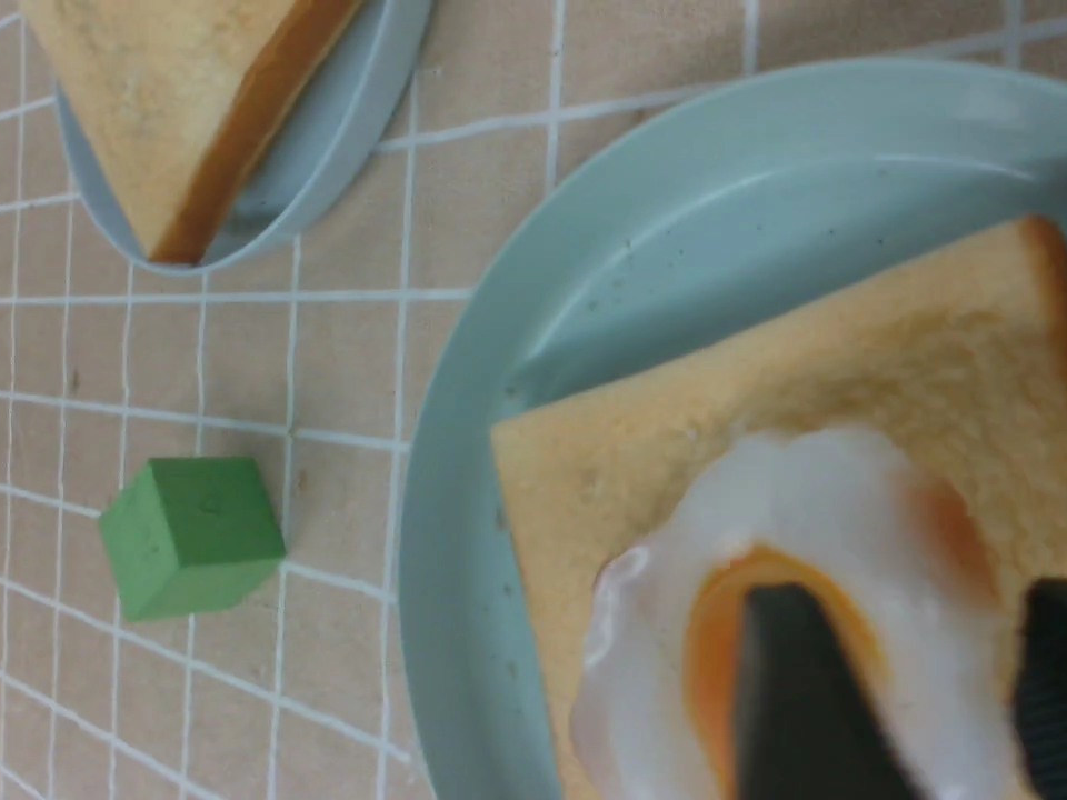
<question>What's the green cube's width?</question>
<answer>4.8 centimetres.</answer>
